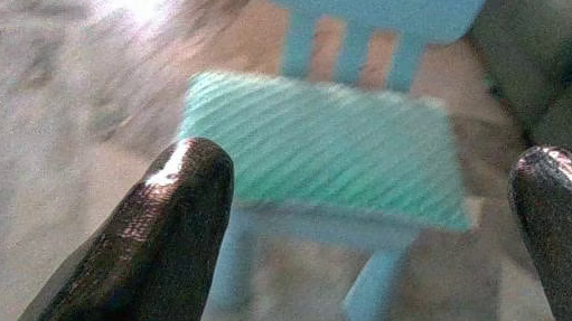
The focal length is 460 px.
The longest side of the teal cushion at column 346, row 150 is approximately 40.7 cm.
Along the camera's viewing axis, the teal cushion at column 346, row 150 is 65.1 cm out.
